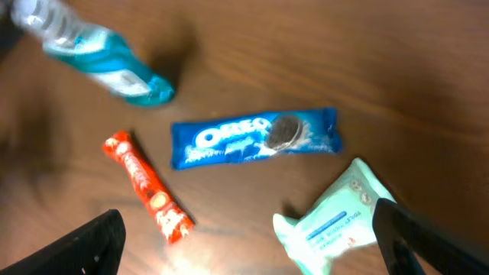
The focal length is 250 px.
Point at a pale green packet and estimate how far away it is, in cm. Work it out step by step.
Pixel: (333, 230)
Opposite edges: (287, 254), (384, 187)
Size in pixels = √((384 - 287)² + (254 - 187)²) = 118 px
Physical size ≈ 12.7 cm
Distance = focal length · physical size / size in pixels = 250 · 12.7 / 118 = 26.9 cm
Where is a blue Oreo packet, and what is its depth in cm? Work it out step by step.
Pixel: (245, 138)
Opposite edges: (173, 146), (335, 128)
Size in pixels = √((335 - 173)² + (146 - 128)²) = 163 px
Physical size ≈ 19.2 cm
Distance = focal length · physical size / size in pixels = 250 · 19.2 / 163 = 29.4 cm
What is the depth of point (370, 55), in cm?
32.1
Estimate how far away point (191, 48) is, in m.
0.359
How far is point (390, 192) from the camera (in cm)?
27.5
